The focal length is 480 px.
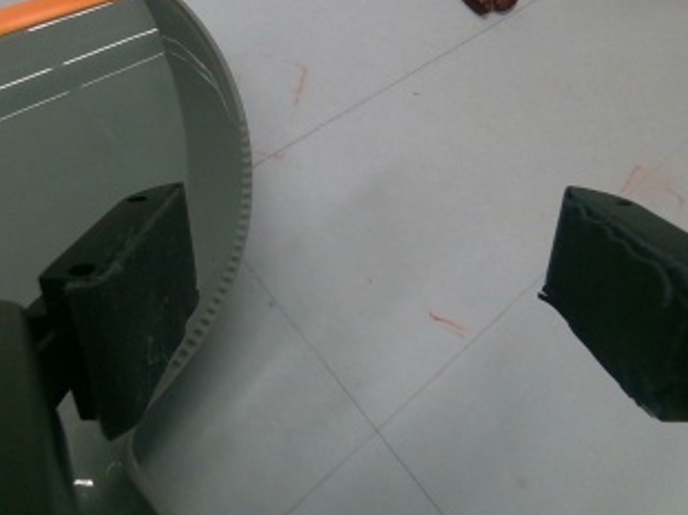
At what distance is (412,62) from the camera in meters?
0.192

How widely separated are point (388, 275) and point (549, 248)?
6.3 centimetres

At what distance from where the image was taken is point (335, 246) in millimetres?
160

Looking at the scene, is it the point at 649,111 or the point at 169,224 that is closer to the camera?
the point at 169,224

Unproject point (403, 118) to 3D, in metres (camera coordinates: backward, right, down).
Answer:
(-0.182, 0.023, -0.053)

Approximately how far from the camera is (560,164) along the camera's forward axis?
0.189 meters

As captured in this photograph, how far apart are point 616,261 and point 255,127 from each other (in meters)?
0.125

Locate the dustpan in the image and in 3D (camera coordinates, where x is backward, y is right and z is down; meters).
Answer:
(7, 135), at (-0.153, -0.108, -0.039)

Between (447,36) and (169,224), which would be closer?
(169,224)

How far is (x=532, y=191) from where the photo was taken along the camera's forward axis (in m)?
0.182

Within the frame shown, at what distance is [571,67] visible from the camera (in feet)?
0.682

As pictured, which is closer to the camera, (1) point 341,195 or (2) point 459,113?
(1) point 341,195

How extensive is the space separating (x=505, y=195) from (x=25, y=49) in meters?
0.178

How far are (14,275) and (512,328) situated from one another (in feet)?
0.509

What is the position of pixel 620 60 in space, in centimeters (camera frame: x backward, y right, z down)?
(-21.5, 12.4, -8.9)

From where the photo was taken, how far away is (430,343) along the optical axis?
154 mm

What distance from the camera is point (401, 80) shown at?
0.618 ft

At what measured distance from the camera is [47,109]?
158mm
